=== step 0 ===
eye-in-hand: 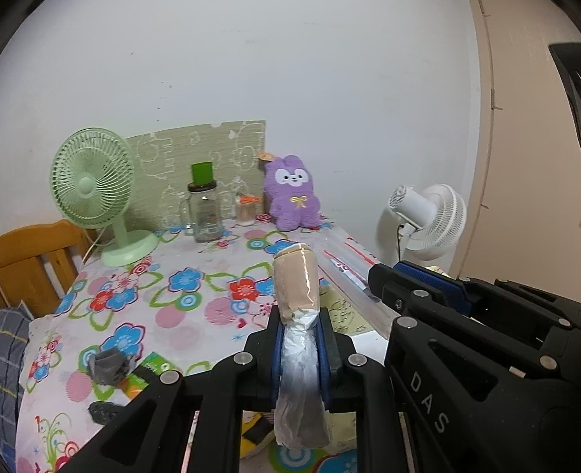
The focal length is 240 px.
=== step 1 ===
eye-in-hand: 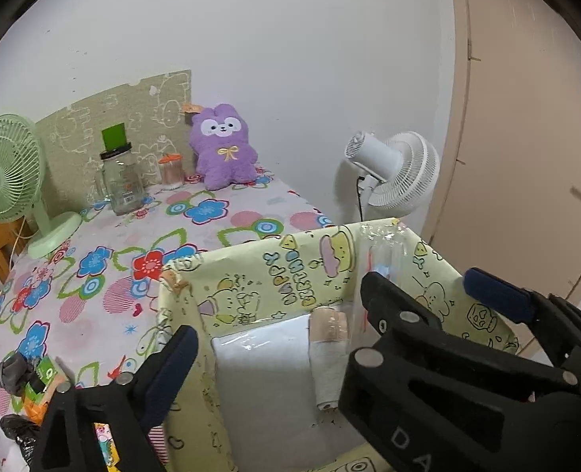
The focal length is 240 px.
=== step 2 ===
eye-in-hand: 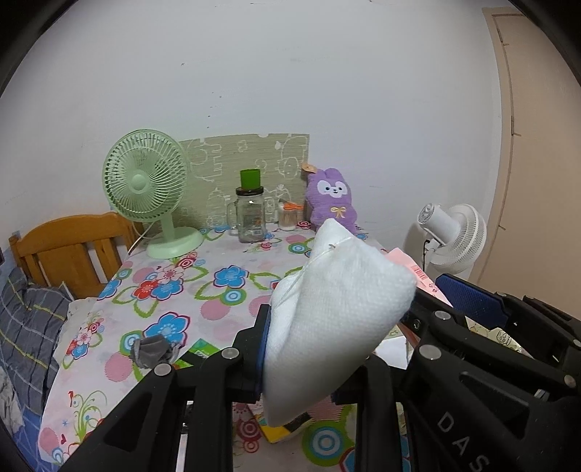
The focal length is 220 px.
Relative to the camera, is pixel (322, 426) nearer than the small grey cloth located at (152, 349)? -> yes
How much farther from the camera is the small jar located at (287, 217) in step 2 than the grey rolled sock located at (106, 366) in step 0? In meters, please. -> 0.443 m
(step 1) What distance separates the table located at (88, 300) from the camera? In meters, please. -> approx. 0.234 m
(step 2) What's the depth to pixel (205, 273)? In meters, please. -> approx. 0.452 m
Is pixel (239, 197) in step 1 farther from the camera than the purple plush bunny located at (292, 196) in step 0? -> no
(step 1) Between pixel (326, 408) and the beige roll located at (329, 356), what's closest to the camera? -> pixel (326, 408)
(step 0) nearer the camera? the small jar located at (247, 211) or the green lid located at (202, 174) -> the green lid
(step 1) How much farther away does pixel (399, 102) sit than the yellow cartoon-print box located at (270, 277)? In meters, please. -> approx. 0.573 m
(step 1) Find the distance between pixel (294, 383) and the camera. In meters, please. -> approx. 0.167 m
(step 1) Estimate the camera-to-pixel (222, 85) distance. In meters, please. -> approx. 0.514 m
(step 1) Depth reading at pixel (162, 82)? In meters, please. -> approx. 0.440 m
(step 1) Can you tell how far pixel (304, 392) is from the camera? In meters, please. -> approx. 0.161 m
